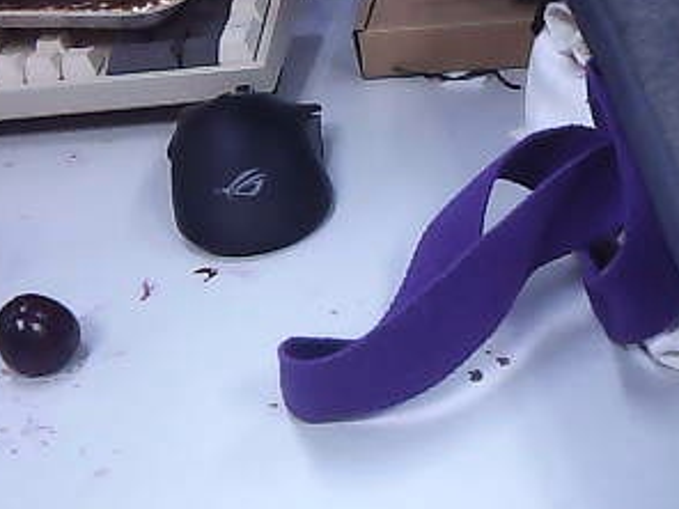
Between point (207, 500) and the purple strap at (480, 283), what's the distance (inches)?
4.2 in

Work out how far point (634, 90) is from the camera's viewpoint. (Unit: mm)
335 mm

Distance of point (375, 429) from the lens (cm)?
33.3 cm

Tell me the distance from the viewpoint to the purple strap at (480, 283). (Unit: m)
0.331 m

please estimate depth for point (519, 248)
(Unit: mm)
337 mm

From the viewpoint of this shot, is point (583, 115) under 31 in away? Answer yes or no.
yes

